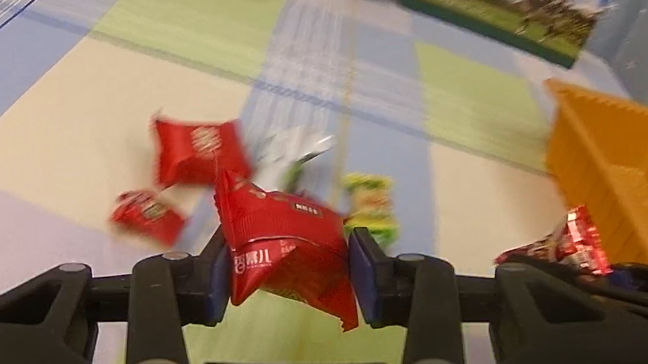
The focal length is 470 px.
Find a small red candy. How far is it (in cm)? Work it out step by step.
Position in the image: (147, 218)
Endpoints: (115, 201), (183, 228)
Size in the image = sqrt((183 - 115)**2 + (228 - 201)**2) = 73 px
Real size ~ 3.9 cm
Distance = focal length * real size / size in the image = 470 * 3.9 / 73 = 25.1 cm
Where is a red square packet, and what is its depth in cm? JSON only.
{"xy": [198, 152], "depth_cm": 26.3}
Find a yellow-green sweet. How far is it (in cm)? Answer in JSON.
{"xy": [372, 209], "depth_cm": 28.4}
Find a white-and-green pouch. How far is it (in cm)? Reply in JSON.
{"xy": [296, 152], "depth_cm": 28.5}
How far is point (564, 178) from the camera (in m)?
0.355
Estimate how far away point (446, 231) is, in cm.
29.8
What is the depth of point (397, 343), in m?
0.222
